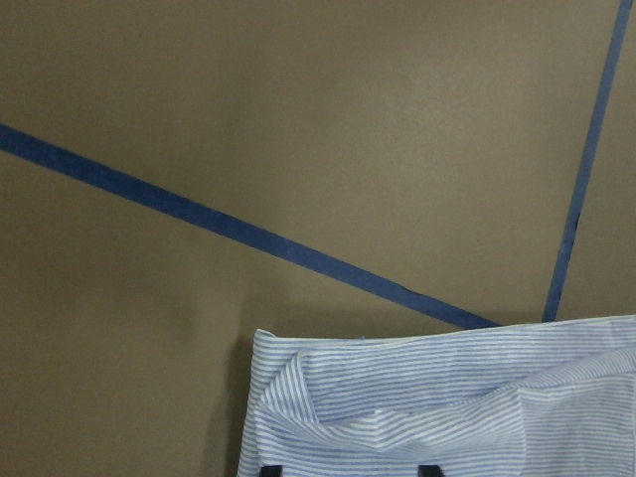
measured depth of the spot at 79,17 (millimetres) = 196
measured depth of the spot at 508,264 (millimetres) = 263
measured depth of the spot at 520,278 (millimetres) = 265
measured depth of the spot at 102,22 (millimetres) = 199
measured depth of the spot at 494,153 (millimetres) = 262
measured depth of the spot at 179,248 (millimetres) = 206
